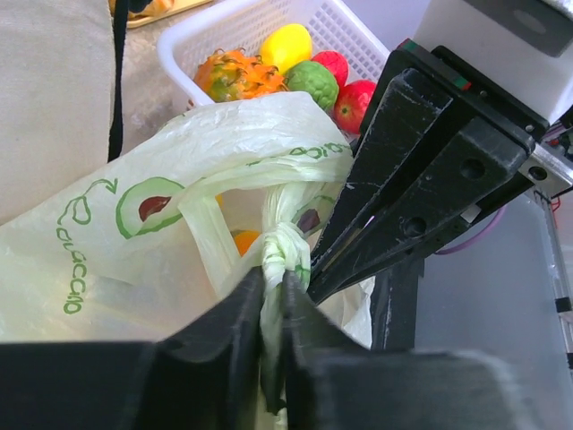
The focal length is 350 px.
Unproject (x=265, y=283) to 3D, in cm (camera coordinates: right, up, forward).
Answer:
(-1.0, -2.3, 12.5)

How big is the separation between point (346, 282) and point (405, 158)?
2.65 inches

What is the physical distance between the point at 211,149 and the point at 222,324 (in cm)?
10.3

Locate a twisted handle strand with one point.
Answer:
(273, 285)

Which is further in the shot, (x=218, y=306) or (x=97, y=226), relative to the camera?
(x=97, y=226)

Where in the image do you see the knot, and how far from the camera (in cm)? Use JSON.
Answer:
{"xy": [285, 246], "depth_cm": 14.0}

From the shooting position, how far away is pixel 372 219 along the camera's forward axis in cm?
15.2

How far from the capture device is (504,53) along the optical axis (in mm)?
114

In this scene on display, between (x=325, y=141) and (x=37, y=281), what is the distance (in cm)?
18.8

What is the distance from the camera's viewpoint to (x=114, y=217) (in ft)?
0.595

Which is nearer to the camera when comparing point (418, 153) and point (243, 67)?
point (418, 153)

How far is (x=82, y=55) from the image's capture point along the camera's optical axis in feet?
0.519

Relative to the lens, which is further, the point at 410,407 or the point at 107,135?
the point at 107,135

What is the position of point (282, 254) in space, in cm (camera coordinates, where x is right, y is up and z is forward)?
(-0.4, -1.5, 13.9)

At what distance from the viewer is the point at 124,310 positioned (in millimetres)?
219

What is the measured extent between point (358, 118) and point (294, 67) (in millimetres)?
121

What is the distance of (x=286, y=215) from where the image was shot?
6.47 inches

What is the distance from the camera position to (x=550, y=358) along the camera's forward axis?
61.4cm

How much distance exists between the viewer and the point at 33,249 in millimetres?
200
